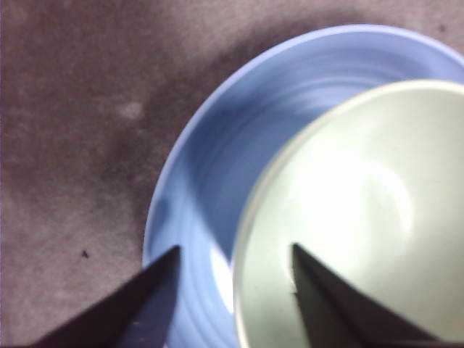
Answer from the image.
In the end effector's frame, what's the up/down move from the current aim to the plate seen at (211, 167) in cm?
Up by 2.2 centimeters
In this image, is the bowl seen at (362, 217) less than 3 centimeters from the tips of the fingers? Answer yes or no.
No
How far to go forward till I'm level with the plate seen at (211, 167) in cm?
~3.7 centimeters
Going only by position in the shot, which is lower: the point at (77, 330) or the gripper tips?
The point at (77, 330)
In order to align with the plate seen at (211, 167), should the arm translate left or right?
Left
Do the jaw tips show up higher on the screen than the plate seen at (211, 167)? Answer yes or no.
No
